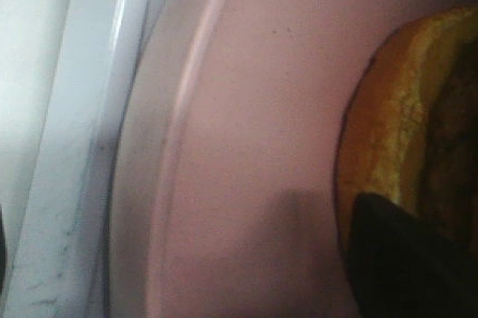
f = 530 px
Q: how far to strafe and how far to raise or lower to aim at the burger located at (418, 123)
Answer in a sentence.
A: 0.068 metres right and 0.010 metres up should do it.
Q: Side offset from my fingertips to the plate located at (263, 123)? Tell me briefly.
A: From here, 0.025 metres right.
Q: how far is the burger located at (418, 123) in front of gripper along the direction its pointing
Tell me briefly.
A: 0.035 metres from the fingertips.
